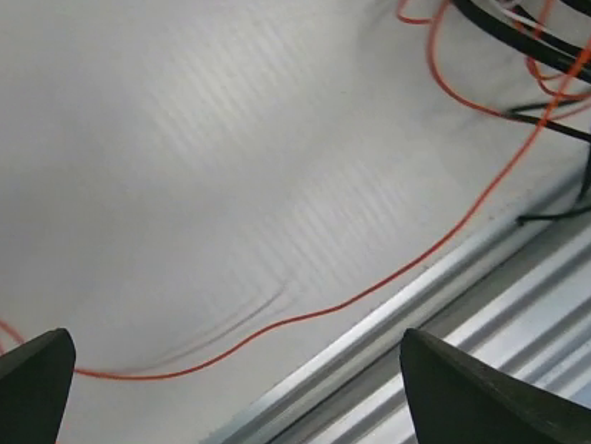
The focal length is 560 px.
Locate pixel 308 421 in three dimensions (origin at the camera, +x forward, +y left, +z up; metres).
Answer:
(0.304, -0.006, -0.111)

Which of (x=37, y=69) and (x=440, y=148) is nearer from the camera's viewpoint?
(x=37, y=69)

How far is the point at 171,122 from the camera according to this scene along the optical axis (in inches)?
10.05

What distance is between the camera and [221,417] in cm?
28.6

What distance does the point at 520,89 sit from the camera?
30.7cm

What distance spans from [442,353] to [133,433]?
204 mm

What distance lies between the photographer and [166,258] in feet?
0.865

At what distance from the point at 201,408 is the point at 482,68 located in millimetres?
224

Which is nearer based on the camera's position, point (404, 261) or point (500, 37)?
point (500, 37)

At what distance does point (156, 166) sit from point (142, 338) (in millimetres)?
84

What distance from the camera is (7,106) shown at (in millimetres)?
233

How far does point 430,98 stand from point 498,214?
0.075 meters

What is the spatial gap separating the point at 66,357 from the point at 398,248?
201 millimetres

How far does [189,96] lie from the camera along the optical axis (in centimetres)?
25.6

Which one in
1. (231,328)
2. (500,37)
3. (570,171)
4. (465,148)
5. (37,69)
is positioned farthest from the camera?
(570,171)

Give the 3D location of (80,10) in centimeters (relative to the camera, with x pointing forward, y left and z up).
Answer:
(23.7, 9.2, 8.9)

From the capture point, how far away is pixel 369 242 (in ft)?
0.971

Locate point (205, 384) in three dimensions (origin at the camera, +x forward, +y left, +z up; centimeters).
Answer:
(28.0, 4.8, -8.4)

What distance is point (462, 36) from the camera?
29.2 cm

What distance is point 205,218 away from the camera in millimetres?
267

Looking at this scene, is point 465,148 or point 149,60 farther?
point 465,148

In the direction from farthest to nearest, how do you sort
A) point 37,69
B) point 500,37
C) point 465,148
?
point 465,148, point 500,37, point 37,69

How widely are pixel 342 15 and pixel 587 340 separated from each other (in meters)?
0.238
